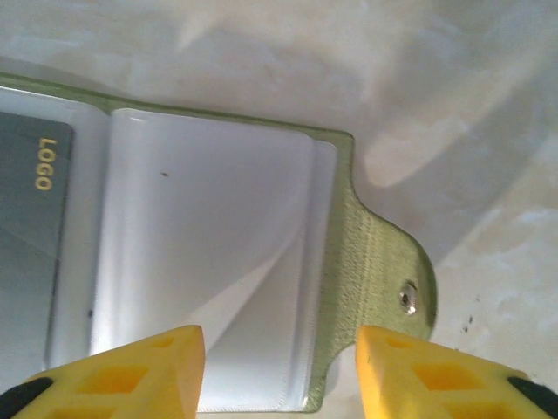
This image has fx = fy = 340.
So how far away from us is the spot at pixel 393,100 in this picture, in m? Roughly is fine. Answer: Approx. 0.13 m.
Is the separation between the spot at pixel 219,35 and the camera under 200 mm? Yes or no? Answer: Yes.
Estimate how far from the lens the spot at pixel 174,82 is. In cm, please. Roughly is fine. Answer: Approx. 12 cm.
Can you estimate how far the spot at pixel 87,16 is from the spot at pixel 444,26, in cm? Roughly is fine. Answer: Approx. 13 cm.
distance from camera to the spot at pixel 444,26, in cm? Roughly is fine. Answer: Approx. 13 cm.
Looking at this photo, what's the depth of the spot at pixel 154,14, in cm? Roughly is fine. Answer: Approx. 12 cm.
